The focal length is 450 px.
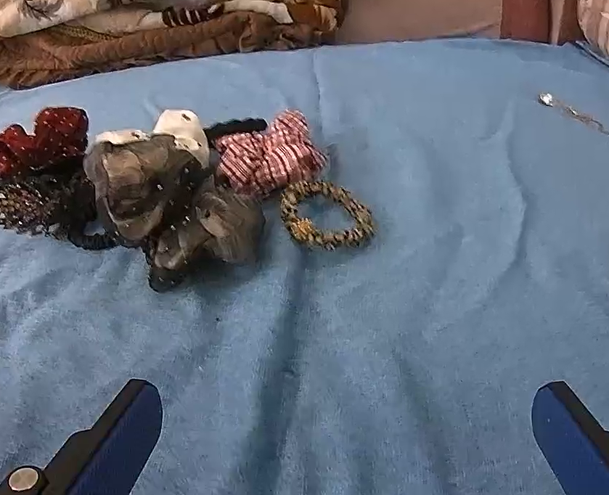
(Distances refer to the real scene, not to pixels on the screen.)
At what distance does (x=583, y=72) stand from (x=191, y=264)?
21.95 inches

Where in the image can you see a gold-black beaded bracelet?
(328,218)

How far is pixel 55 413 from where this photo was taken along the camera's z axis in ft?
0.58

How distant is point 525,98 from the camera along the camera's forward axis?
0.41 m

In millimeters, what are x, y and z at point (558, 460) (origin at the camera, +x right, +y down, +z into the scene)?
(58, 50, 84)

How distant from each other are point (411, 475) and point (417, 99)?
14.17 inches

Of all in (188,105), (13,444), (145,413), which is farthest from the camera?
(188,105)

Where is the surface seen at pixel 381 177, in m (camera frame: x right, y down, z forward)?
(0.054, -0.050, 0.312)

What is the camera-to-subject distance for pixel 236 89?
453 mm

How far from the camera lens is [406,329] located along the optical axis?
0.21 metres

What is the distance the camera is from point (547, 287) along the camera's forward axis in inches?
8.69

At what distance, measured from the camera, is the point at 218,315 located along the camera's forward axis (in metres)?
0.22

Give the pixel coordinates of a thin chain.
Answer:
(574, 115)

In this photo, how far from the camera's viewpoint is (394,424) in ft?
0.56

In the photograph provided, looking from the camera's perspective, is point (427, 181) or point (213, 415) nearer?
point (213, 415)

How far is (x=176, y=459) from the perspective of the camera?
0.534 ft

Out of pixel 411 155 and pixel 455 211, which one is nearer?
pixel 455 211

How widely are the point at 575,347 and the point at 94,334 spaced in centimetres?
24.6

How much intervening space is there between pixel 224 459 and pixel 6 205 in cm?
22.3
